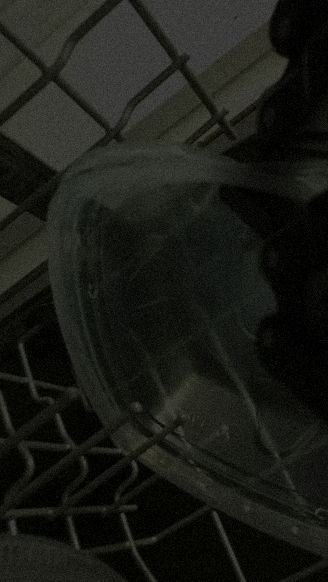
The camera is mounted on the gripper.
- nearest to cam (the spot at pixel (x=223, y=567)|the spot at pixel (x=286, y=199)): The spot at pixel (x=286, y=199)
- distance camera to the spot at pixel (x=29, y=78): 44.3 cm
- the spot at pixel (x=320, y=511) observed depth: 19.2 cm
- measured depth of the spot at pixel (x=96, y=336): 21.4 cm
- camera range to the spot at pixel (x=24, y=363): 33.5 cm
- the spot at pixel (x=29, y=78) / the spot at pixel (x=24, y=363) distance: 24.6 cm
